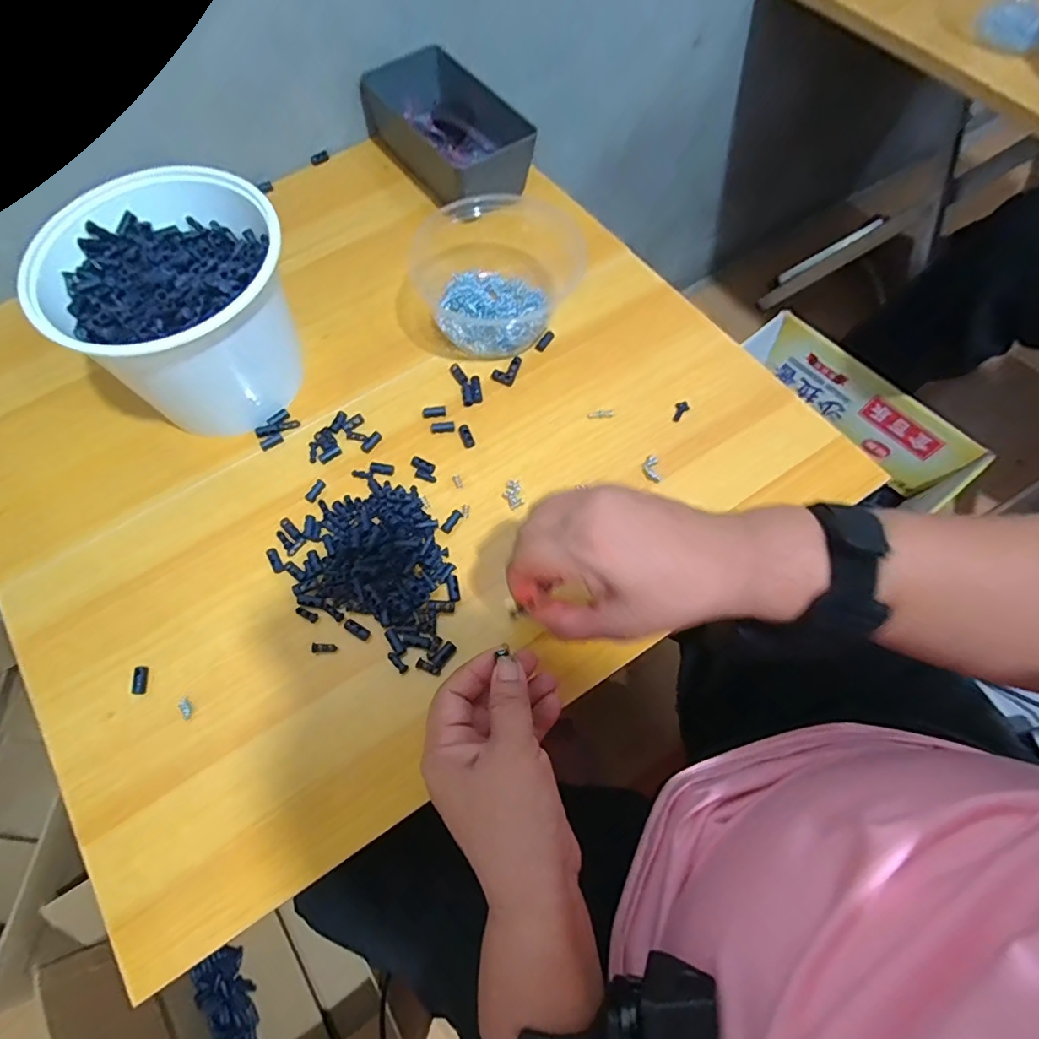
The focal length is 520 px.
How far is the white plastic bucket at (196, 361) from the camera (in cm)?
39.1
